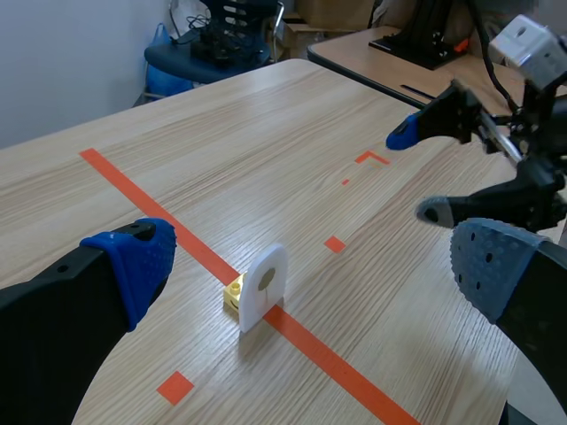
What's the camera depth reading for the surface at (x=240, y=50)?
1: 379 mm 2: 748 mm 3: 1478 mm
3
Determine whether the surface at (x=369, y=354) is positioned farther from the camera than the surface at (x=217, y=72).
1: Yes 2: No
2
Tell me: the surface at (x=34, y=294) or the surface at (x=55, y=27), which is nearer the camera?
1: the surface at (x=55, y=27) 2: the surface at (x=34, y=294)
2
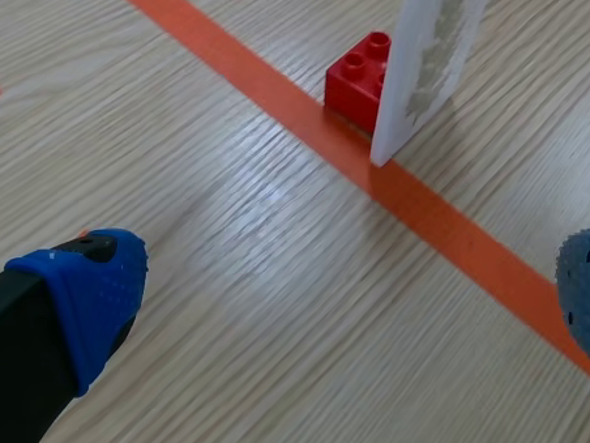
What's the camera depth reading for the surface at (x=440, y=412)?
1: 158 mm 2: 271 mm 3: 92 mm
1
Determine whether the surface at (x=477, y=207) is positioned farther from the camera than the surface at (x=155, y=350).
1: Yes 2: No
1
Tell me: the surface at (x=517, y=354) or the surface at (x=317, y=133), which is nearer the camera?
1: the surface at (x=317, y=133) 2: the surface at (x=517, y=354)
2
